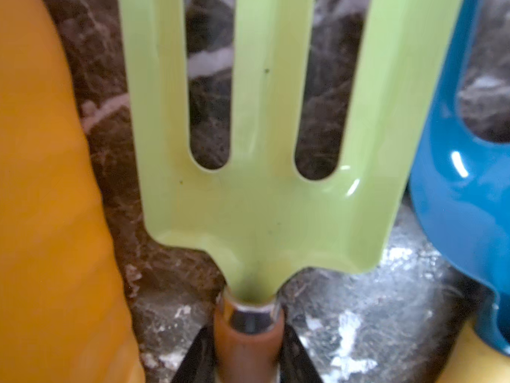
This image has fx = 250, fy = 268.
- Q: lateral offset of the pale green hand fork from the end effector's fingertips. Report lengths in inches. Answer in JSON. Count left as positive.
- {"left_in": -0.3}
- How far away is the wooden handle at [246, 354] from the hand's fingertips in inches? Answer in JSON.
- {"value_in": 0.8}
